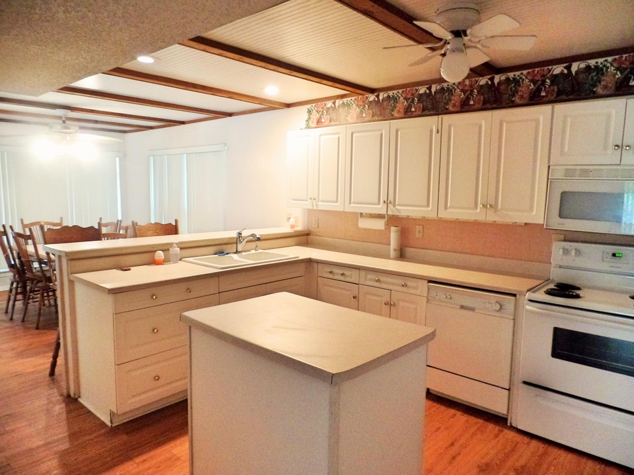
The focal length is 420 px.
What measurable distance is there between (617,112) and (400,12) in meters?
1.37

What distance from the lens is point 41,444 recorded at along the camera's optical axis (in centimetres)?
234

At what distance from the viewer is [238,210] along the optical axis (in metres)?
5.04

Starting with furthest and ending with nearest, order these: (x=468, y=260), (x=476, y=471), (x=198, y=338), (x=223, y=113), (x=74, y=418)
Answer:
(x=223, y=113) > (x=468, y=260) > (x=74, y=418) > (x=476, y=471) > (x=198, y=338)

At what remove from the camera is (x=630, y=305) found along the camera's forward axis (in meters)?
2.22

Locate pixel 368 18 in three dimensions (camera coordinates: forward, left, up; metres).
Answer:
(2.13, -0.27, 1.12)

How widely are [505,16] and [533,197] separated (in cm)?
135

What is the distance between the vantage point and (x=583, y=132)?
2.45 meters

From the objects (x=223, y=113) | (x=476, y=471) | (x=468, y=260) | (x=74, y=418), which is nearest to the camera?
(x=476, y=471)

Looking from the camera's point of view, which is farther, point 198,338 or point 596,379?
point 596,379

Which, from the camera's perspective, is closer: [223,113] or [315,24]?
[315,24]

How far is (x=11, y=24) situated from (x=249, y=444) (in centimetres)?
204

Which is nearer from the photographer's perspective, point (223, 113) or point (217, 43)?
point (217, 43)

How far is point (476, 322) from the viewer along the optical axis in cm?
269

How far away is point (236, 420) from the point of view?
1.58m

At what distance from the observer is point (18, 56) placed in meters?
2.29

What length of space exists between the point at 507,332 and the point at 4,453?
2.95 meters

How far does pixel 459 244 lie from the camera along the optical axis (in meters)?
3.31

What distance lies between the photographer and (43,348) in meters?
3.66

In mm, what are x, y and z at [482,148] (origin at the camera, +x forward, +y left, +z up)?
(2861, -1140, 612)

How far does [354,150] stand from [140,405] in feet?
8.13

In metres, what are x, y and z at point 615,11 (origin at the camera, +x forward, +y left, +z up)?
(2.01, -1.45, 1.09)

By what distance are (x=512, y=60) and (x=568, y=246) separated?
128cm
